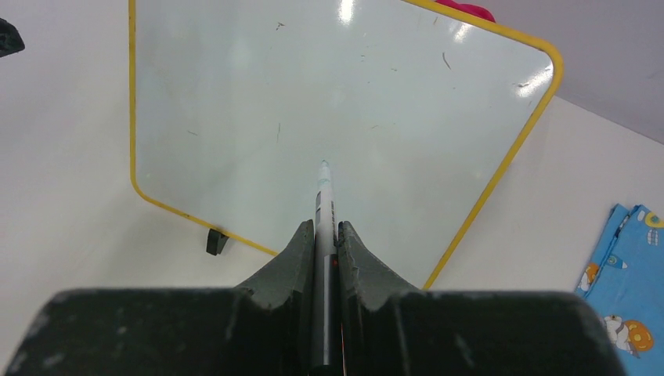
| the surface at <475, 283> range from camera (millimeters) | 420 |
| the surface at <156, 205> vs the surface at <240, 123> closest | surface at <240, 123> |
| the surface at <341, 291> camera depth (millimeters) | 99 |
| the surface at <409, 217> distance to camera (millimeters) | 315 |
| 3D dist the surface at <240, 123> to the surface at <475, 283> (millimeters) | 336 |
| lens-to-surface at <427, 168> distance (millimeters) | 289 |
